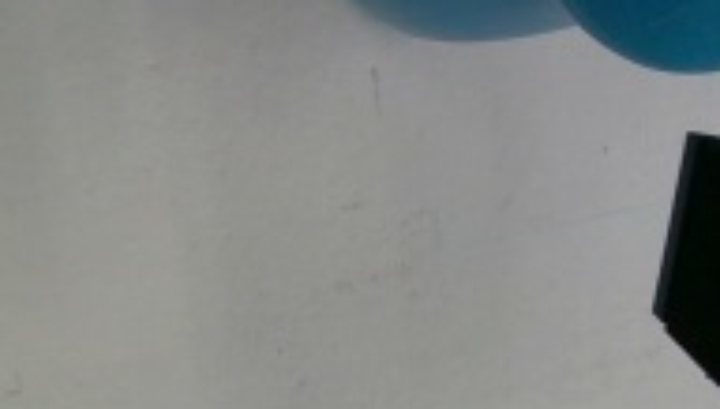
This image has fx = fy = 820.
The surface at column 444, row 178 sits 11.1 in from the camera.
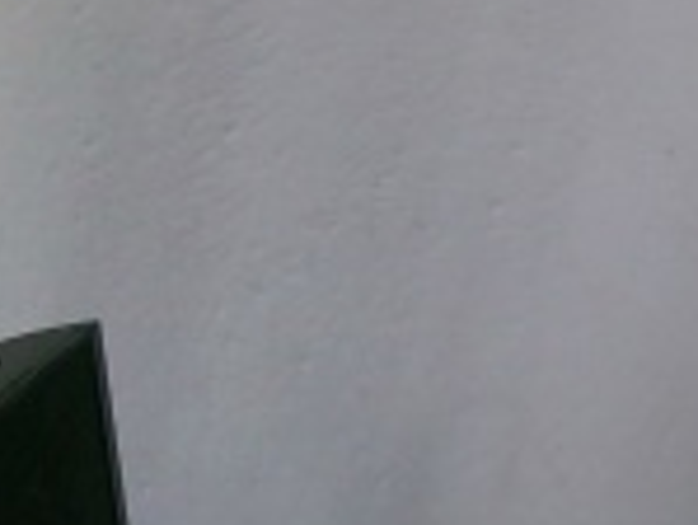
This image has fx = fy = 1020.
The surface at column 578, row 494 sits 9.4 in from the camera.
